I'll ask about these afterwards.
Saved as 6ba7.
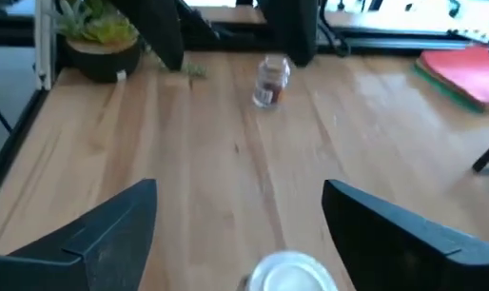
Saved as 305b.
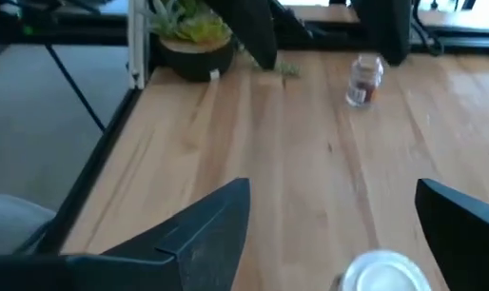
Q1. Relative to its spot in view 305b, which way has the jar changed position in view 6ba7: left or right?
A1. left

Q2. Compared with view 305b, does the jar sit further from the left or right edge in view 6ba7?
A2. right

